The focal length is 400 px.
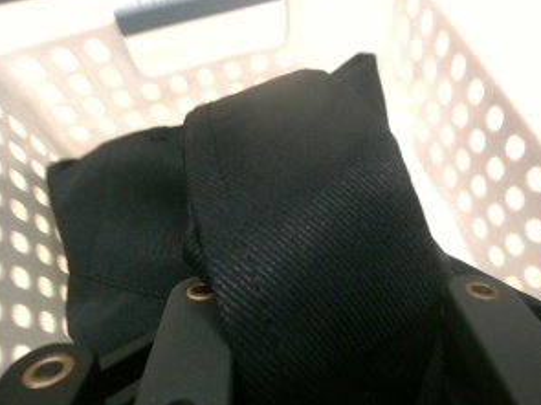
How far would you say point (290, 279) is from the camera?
71mm

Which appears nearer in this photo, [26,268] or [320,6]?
[26,268]

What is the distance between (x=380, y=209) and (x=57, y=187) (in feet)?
0.551

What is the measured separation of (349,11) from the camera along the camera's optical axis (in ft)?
0.685

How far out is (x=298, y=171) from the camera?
84 mm

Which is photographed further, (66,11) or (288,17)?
(66,11)

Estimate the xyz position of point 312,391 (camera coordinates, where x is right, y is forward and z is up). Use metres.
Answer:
(0.007, 0.068, -0.032)

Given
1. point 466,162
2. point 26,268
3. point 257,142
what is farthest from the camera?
point 466,162

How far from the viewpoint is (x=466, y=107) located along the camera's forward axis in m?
0.172

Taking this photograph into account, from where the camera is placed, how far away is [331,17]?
0.208 meters

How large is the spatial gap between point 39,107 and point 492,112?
20.9 cm

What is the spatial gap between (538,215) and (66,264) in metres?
0.201

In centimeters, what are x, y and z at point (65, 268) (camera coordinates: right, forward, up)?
(-9.5, 18.6, -3.0)

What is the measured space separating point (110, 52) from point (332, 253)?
6.51 inches

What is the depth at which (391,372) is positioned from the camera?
7.2cm

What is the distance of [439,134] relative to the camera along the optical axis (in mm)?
197

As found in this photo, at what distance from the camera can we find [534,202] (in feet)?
0.489

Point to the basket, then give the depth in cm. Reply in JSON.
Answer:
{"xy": [481, 138], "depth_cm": 16.9}
